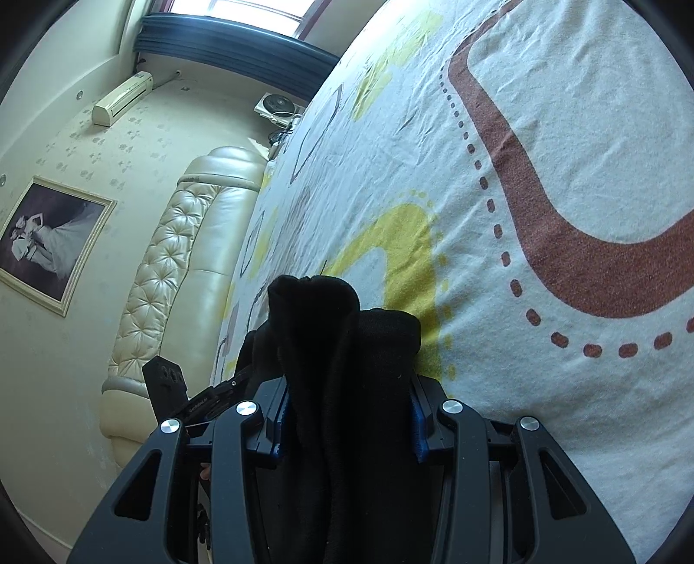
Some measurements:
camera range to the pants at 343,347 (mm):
91
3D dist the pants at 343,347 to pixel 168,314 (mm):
1248
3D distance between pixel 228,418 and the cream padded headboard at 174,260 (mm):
1377
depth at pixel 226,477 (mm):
47
